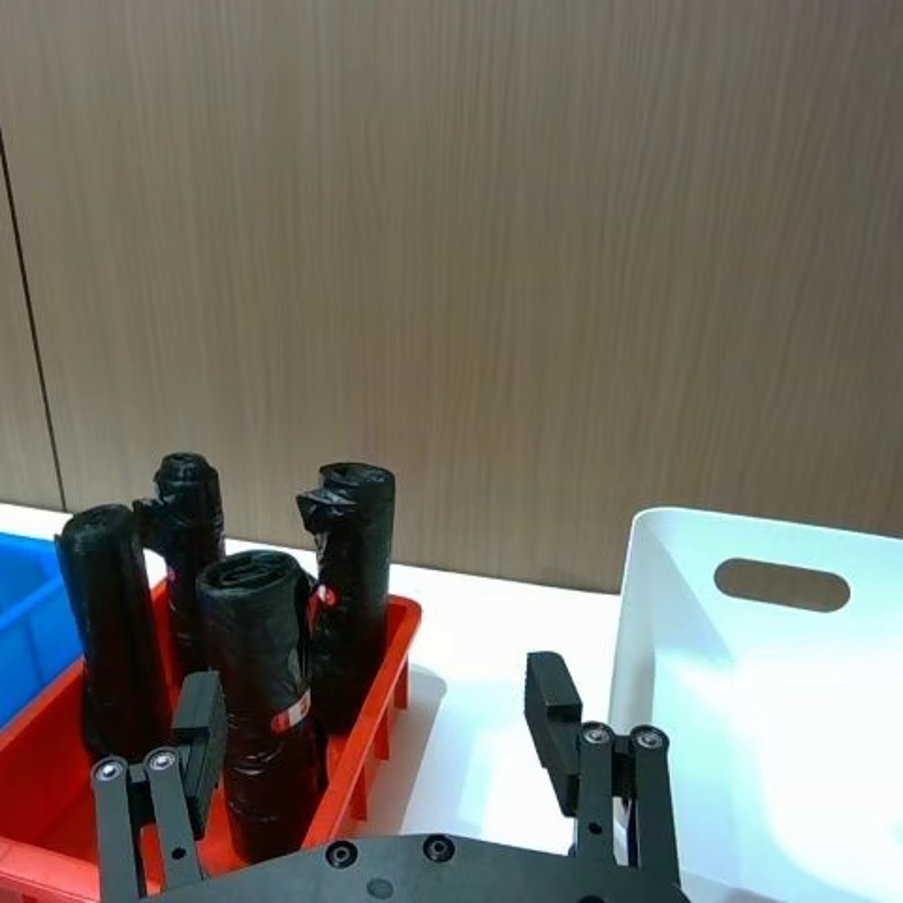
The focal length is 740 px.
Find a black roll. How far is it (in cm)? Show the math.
Pixel: (125, 704)
Edge pixels: (80, 638), (153, 628)
Size in pixels = √((153 - 80)² + (638 - 628)²) = 74 px
Real size ≈ 3.7 cm
Depth = focal length × real size / size in pixels = 740 × 3.7 / 74 = 37.0 cm
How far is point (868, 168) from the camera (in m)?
0.461
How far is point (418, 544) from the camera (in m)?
0.655
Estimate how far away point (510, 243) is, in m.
0.542
